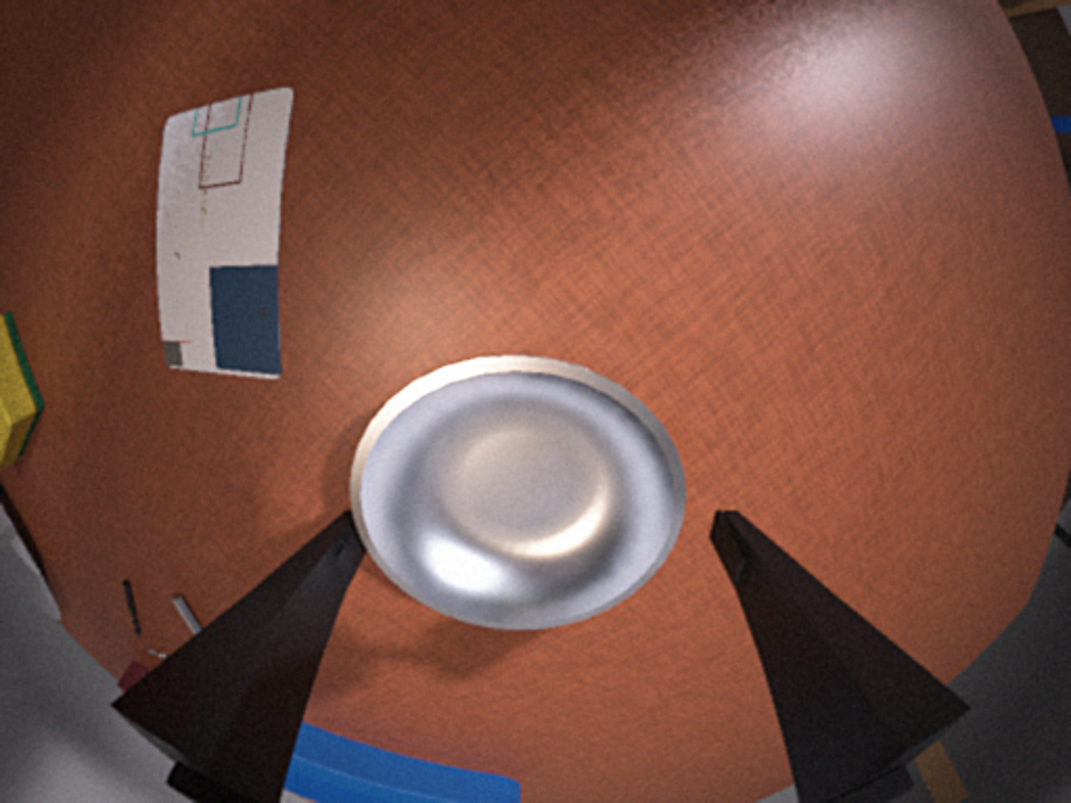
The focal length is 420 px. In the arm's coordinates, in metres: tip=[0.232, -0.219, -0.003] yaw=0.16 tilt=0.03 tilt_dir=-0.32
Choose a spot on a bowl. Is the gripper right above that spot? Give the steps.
Bowl: pixel (517, 492)
Where the gripper would land: (540, 512)
Gap right in the image ≈ -0.007 m
Gap up in the image ≈ 0.007 m
Image right, in the arm's axes = (cos(yaw), sin(yaw)) = (cos(0.16), sin(0.16)) = (0.987, 0.159)
Image up, in the arm's axes = (-sin(yaw), cos(yaw)) = (-0.159, 0.987)
Move = gap right × image right + gap up × image up = -0.007 × (0.987, 0.159) + 0.007 × (-0.159, 0.987) = (-0.008, 0.006) m
Goal = tip + move = (0.232, -0.219) + (-0.008, 0.006) = (0.224, -0.213) m
Distance to move = √((-0.008)² + 0.006²) = 0.010 m
Lined up (within 0.02 m)? 0.010 < 0.02, so yes
